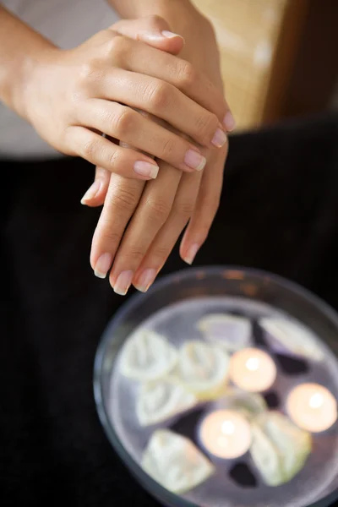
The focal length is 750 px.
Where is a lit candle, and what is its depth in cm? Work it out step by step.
Pixel: (226, 434)
Opposite edges: (202, 422), (249, 446)
Span in the image = √((249 − 202)² + (446 − 422)²) = 53 px
Physical span ≈ 3.8 cm
Distance from the camera = focal length × physical span / span in the image = 750 × 3.8 / 53 = 53.8 cm
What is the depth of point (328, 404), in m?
0.565
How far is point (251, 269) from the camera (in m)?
0.634
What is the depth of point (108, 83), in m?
0.487
